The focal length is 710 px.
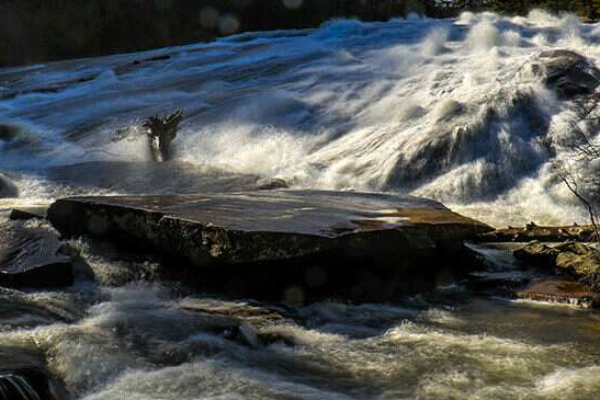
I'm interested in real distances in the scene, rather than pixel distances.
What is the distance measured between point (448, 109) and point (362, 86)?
3821 mm

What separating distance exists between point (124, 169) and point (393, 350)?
358 inches

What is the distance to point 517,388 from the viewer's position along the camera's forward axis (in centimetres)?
452

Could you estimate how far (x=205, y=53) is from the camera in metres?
24.8

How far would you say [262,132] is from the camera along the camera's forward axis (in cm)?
1504

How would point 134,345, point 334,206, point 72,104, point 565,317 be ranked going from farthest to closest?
point 72,104, point 334,206, point 565,317, point 134,345

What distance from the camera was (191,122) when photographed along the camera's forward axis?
1627 cm

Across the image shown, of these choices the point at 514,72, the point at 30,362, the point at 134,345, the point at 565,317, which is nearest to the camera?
the point at 30,362

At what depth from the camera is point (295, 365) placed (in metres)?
5.10

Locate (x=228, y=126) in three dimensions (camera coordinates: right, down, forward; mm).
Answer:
(-1533, -1613, 15624)

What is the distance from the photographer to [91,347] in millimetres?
5122

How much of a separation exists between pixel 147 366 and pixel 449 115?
31.4ft

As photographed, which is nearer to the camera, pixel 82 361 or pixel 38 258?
pixel 82 361

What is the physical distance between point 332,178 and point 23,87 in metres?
12.8

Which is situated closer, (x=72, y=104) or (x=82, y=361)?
(x=82, y=361)

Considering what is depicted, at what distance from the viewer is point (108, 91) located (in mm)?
19980

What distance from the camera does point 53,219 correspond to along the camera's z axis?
27.1ft

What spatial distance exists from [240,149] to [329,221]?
7.37m

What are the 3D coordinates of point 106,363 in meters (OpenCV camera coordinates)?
(-1.23, 1.04, 4.86)

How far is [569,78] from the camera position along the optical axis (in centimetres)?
1401

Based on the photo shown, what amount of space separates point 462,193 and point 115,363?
7832mm

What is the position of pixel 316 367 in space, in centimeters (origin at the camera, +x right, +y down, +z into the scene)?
(12, 116, 506)
